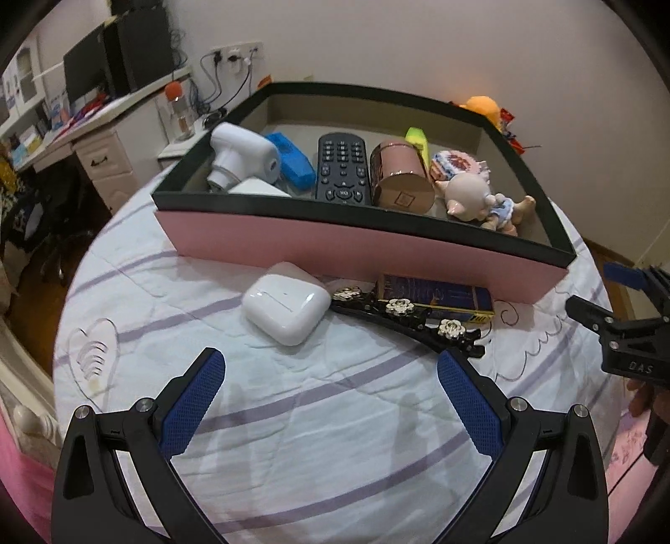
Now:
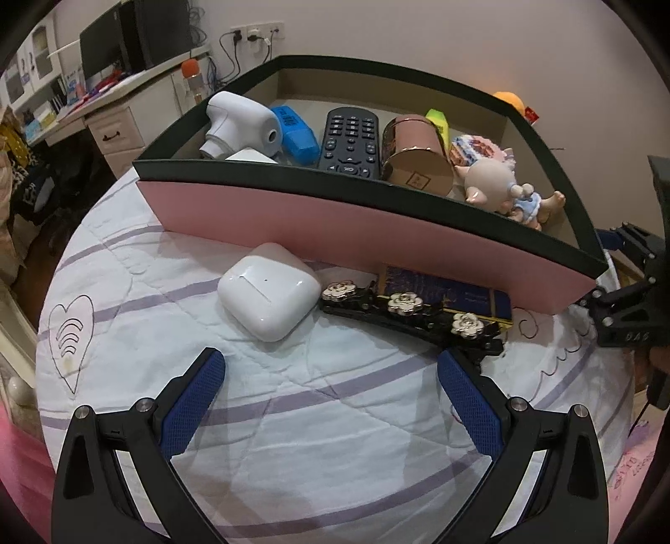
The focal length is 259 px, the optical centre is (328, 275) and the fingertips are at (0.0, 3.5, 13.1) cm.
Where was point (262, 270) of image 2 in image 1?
[280, 285]
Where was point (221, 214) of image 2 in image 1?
[238, 240]
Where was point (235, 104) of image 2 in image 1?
[238, 136]
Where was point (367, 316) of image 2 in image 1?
[370, 316]
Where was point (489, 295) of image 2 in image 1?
[472, 292]
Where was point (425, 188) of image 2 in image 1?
[411, 205]
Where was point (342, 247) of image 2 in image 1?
[346, 261]
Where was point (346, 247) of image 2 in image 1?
[349, 261]
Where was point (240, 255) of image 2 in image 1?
[258, 274]
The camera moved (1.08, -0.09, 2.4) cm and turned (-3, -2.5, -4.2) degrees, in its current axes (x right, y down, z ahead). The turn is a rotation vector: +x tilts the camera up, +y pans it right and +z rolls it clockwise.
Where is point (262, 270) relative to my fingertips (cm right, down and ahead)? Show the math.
Same point in image 1: (280, 285)
Lens distortion: small
Corrected for the turn = (280, 285) rotated by (3, 2.5, 4.2) degrees = (292, 268)
Parallax in x = 292 - 262 = 30 px
Pixels from centre = 292 - 328 = -36 px
Depth = (focal length × move right - pixels from centre × move ahead) / parallax = (259 × 1.08 - (-36) × 2.4) / 30 = (279.72 - (-86.4)) / 30 = 366.12 / 30 = 12.2 cm
Right of the camera = (x - centre x) × depth / focal length = (262 - 328) × 12.2 / 259 = -3.1 cm
Down from the camera = (y - centre y) × depth / focal length = (270 - 275) × 12.2 / 259 = -0.2 cm
Offset = (right, down, depth) - fingertips = (-3.1, -0.2, 12.2) - (0.0, 3.5, 13.1) = (-3.1, -3.7, -0.9) cm
Would closing now pinch that exact spot? no
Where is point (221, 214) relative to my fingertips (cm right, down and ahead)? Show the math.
Same point in image 1: (238, 240)
Lens distortion: too large to triangulate
Depth by eye ≈ 12.5 cm
Right of the camera ≈ -5.6 cm
Down from the camera ≈ -3.2 cm
Offset = (right, down, depth) - fingertips = (-5.6, -3.2, 12.5) - (0.0, 3.5, 13.1) = (-5.6, -6.7, -0.6) cm
Would closing now pinch that exact spot? no
